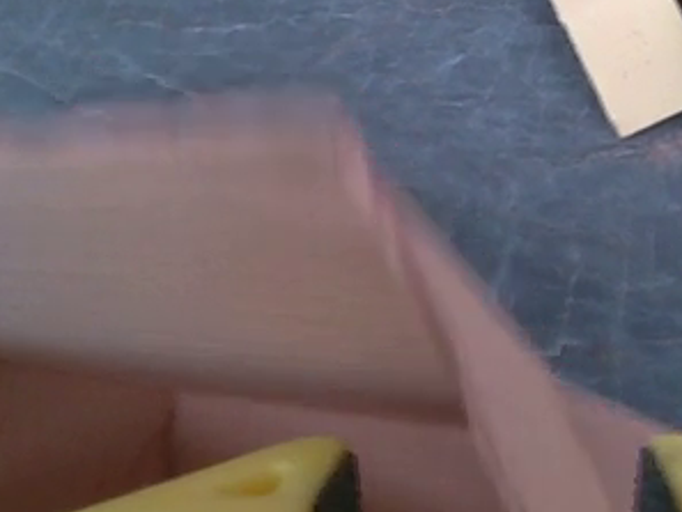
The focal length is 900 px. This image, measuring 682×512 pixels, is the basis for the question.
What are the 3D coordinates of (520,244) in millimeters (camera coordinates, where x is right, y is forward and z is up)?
(53, 264, 3)

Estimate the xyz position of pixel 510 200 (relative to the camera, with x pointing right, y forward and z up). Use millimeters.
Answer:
(52, 272, 17)

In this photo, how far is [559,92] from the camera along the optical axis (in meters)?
0.29

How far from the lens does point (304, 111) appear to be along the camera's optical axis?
1.008 ft

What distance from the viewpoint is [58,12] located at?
360 millimetres

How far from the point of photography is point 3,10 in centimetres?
36.7

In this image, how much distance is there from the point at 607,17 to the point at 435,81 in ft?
0.20

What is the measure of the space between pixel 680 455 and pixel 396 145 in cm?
21.7

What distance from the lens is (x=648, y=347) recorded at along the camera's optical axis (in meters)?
0.24

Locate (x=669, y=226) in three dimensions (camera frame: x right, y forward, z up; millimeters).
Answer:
(97, 255, 8)

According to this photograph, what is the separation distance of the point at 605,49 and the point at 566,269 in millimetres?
75

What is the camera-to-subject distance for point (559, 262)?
259 mm

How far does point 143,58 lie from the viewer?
0.34m

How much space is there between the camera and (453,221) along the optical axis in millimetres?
273

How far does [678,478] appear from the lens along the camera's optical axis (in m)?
0.08
